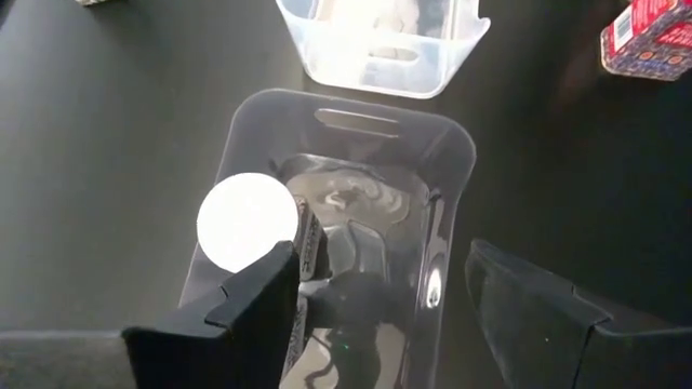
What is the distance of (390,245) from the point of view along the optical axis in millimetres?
271

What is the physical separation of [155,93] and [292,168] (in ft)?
0.472

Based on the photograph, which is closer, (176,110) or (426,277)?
(426,277)

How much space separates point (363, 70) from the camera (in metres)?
0.274

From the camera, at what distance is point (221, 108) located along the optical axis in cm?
30.4

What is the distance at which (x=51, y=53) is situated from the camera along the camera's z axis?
31.5cm

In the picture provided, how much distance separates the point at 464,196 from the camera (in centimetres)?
28.6

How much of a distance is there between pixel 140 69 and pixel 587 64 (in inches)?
16.04

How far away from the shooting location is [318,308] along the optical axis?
259 millimetres

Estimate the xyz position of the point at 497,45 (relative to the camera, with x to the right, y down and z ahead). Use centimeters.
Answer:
(13.8, -14.2, 32.3)

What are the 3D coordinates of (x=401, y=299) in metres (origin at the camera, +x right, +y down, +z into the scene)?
(0.039, 0.075, 0.262)

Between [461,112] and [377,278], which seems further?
[461,112]

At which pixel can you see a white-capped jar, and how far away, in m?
[248, 220], 0.159 m

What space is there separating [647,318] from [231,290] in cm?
7.8

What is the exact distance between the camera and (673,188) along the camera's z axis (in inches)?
11.43

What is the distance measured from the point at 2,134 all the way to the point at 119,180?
11.2 cm

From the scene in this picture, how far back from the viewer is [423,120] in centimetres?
20.9

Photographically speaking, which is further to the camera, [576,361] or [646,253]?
[646,253]
